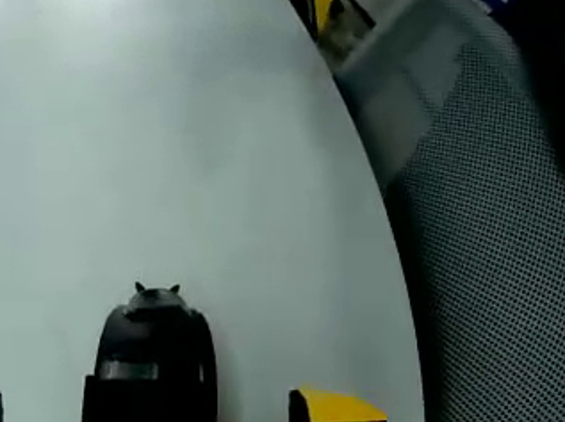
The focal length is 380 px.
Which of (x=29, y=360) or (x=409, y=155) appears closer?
(x=29, y=360)

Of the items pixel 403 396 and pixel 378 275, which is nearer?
pixel 403 396

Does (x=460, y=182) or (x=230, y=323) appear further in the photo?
(x=460, y=182)

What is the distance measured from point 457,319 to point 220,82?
28.0cm

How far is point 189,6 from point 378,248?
0.345 meters

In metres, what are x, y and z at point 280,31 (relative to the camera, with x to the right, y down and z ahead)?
(0.009, -0.209, 0.410)

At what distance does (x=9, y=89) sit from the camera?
25.7cm

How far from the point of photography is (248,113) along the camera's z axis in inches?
12.28

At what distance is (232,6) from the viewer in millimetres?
419

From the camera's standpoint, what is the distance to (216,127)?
0.960ft

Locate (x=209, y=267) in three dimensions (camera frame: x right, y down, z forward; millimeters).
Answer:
(-44, 35, 227)

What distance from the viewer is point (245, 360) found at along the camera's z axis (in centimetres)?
20.3

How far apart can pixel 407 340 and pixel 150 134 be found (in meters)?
0.241

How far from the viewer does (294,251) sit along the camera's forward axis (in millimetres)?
252

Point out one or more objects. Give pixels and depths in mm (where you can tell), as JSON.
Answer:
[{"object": "grey mesh chair", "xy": [508, 243]}, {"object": "tape measure", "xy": [154, 390], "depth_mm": 107}]

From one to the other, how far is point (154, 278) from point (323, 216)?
12.8 centimetres

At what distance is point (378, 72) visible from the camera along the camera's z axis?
36.3 cm

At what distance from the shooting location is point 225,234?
0.797ft
